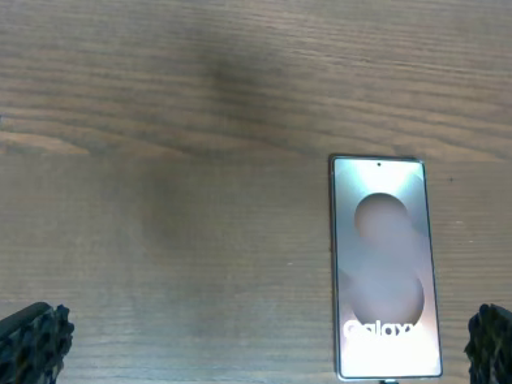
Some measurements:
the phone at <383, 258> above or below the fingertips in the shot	above
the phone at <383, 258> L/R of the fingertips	right
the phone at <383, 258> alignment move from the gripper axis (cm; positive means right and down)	9, 12
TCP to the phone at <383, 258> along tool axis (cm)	19
